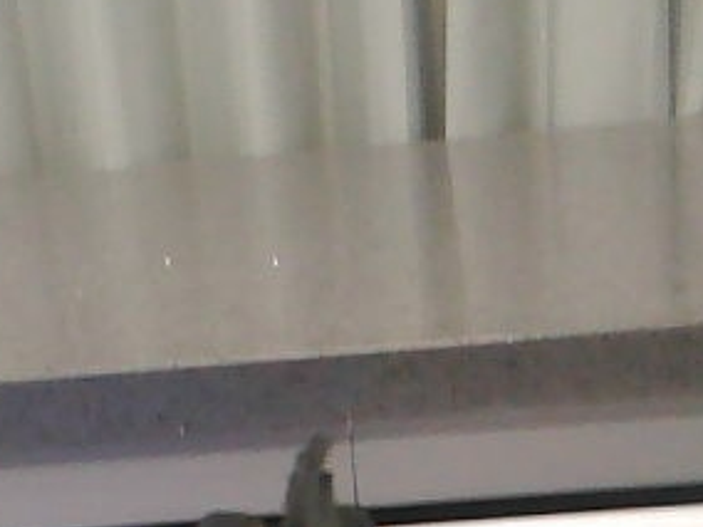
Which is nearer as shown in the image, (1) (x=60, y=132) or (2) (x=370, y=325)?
(2) (x=370, y=325)

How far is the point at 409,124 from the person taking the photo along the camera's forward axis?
1189 mm

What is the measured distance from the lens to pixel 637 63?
1188 mm

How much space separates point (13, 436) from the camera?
58.8 cm

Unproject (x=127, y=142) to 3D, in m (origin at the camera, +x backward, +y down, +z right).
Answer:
(-1.158, -0.116, -0.214)

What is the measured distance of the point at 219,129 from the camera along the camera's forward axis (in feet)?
3.901

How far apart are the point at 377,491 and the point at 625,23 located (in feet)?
2.316

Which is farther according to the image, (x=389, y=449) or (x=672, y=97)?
(x=672, y=97)

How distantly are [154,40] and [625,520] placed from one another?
727 millimetres

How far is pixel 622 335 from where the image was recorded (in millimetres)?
585

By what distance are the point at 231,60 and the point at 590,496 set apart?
668 millimetres

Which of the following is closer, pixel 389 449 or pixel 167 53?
pixel 389 449

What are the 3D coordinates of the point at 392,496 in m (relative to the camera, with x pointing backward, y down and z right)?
(-0.610, 0.117, 0.020)

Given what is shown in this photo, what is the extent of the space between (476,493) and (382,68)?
63.8cm

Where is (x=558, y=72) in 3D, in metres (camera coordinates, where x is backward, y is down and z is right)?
(-1.194, -0.182, 0.197)

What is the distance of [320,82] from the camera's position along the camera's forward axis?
3.929 ft

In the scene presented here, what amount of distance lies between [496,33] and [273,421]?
690mm

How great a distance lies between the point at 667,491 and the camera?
616 millimetres

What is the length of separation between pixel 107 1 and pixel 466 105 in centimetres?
35.4

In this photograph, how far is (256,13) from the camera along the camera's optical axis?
113.8 centimetres

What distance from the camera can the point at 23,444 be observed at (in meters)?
0.590
